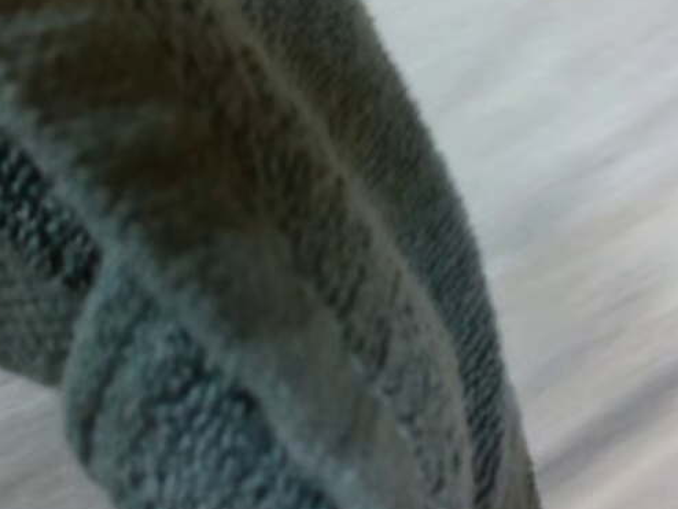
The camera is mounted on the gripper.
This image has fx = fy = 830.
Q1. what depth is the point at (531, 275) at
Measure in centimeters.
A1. Approx. 25.8 centimeters

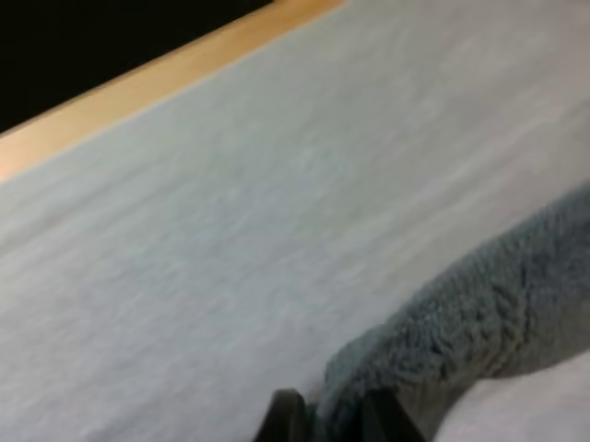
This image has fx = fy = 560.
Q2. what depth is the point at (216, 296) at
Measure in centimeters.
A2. Approx. 48.5 centimeters

